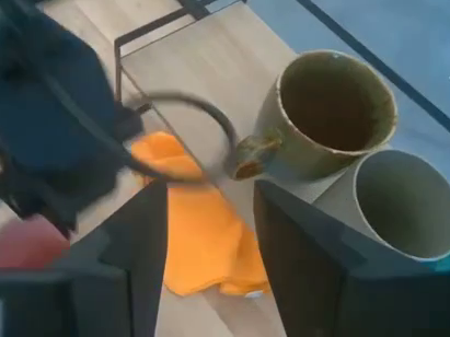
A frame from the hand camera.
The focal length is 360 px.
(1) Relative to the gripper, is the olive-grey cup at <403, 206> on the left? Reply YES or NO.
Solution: NO
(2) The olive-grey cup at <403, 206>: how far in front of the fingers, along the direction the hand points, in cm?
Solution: 14.0cm
